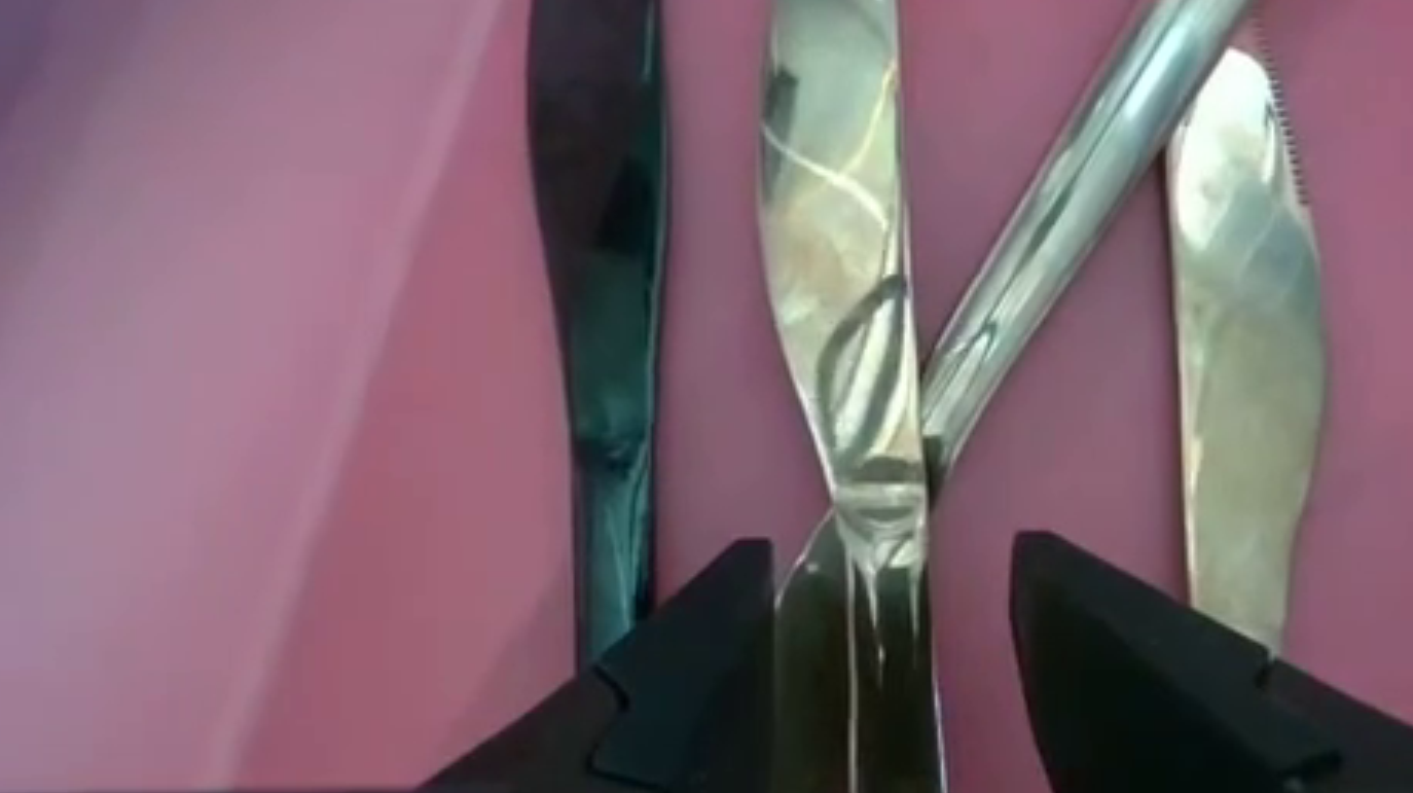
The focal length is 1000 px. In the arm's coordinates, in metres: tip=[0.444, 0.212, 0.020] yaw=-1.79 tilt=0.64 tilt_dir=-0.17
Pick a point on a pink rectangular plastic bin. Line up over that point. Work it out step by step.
Pink rectangular plastic bin: at (183, 550)
Where the gripper would land: (880, 579)
Error right in the image ≈ -0.089 m
Error up in the image ≈ 0.004 m
Image right, in the arm's axes = (cos(yaw), sin(yaw)) = (cos(-1.79), sin(-1.79)) = (-0.217, -0.976)
Image up, in the arm's axes = (-sin(yaw), cos(yaw)) = (0.976, -0.217)
Move = error right × image right + error up × image up = -0.089 × (-0.217, -0.976) + 0.004 × (0.976, -0.217) = (0.023, 0.086) m
New position = tip + move = (0.444, 0.212) + (0.023, 0.086) = (0.467, 0.298) m
Length of the move = √(0.023² + 0.086²) = 0.089 m
Lined up already (within 0.02 m)? 0.089 ≥ 0.02, so no
